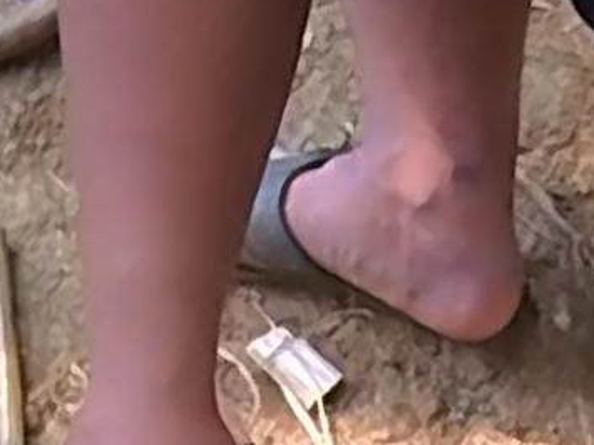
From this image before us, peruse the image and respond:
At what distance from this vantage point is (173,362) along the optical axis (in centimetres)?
42.4

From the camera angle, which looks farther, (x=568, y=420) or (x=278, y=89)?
(x=568, y=420)

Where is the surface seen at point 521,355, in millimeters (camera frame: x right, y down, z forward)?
(137, 82, 710)

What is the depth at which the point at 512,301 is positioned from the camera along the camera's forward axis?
665 millimetres

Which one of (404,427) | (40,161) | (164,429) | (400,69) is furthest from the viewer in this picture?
(40,161)

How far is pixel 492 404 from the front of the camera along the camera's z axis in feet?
2.27

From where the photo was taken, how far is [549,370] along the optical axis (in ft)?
2.31

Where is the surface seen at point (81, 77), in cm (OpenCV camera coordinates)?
(-7.5, -5.0, 39.4)

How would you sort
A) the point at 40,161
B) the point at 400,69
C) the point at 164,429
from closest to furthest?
the point at 164,429 < the point at 400,69 < the point at 40,161

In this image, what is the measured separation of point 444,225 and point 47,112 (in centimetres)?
33.6

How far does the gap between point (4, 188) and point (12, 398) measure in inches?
7.15

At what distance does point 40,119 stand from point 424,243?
0.33 meters

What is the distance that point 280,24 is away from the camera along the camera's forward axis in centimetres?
42.2

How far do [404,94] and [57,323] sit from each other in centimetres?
26.4

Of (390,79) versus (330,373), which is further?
(330,373)

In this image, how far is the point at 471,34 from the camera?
0.60 metres

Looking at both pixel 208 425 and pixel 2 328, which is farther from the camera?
pixel 2 328

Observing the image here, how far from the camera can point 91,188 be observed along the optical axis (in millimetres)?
407

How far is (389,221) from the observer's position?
2.120ft

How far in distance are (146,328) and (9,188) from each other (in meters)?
0.40

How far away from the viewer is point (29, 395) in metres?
0.68

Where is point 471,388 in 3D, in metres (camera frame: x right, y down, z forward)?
(0.105, 0.102, 0.699)

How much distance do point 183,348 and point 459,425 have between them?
0.988 feet
